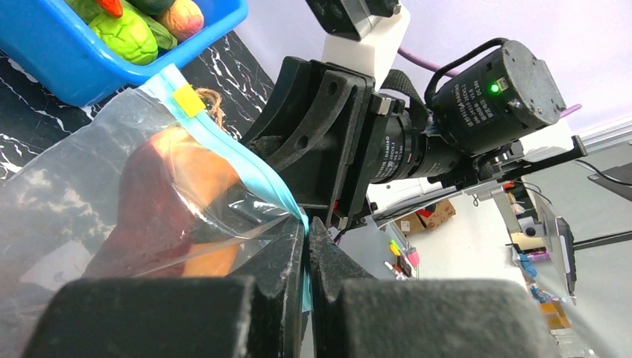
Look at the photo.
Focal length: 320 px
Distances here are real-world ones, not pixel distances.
From pixel (x=567, y=147) to pixel (x=233, y=116) it is 50.2 cm.
In the real scene, pixel (x=468, y=239) and pixel (x=514, y=222) are separated by 219.4 cm, point to point.
Pixel (x=468, y=239) appears at a camera distance of 286.4 cm.
The picture puts pixel (x=209, y=139) at a depth of 13.4 cm.
